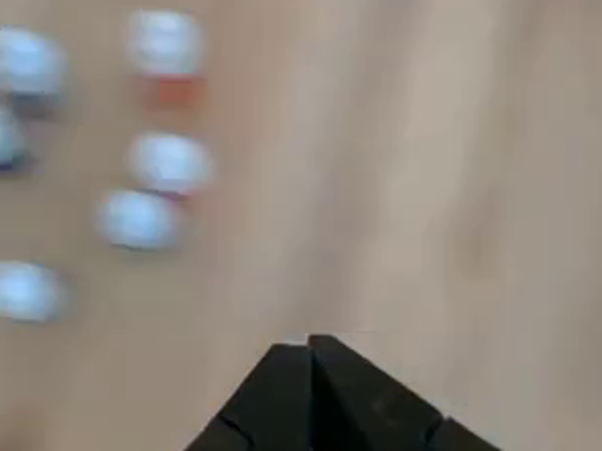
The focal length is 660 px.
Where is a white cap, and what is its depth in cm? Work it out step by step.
Pixel: (21, 287)
Edges: (17, 320), (23, 263)
Span in the image = √((23 - 17)² + (320 - 263)²) = 57 px
Actual span ≈ 1.9 cm
Depth = focal length × actual span / span in the image = 660 × 1.9 / 57 = 22.0 cm
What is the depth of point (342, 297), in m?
0.24
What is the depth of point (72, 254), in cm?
23.3
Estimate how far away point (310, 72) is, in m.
0.25
